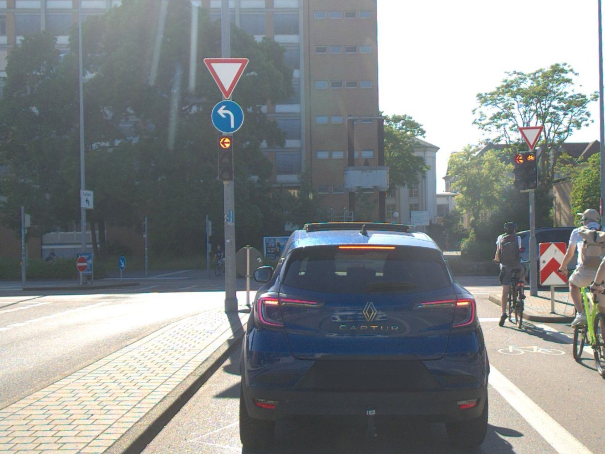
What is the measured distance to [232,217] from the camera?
175 ft

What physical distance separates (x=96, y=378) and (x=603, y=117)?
72.4 ft

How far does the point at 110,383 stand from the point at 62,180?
48646 mm

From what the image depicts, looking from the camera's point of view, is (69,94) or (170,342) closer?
(170,342)

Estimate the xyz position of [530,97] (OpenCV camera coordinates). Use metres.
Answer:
(20.68, -11.19, 65.42)

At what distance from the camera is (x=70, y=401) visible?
645cm

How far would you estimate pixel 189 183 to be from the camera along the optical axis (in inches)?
2091

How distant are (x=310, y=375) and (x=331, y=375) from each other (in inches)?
5.6

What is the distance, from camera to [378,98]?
79601 mm

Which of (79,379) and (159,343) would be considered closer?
(79,379)

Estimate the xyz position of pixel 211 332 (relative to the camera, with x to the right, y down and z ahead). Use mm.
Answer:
(-1318, 1465, 10862)

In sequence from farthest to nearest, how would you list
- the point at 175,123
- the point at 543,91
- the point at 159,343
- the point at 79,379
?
the point at 543,91
the point at 175,123
the point at 159,343
the point at 79,379

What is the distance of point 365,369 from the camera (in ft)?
15.9

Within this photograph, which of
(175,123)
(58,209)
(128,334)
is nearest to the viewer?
(128,334)

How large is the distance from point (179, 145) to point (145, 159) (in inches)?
119

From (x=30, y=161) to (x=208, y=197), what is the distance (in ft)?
42.0

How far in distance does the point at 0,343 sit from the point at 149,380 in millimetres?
5342

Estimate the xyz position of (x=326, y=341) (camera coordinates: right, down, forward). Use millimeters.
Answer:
(160, 717, 4842)

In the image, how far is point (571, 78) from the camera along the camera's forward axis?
67806 millimetres

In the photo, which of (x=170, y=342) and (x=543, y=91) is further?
(x=543, y=91)

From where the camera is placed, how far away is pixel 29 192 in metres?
47.9

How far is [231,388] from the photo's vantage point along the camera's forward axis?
7456 mm

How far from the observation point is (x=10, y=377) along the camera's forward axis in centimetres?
859
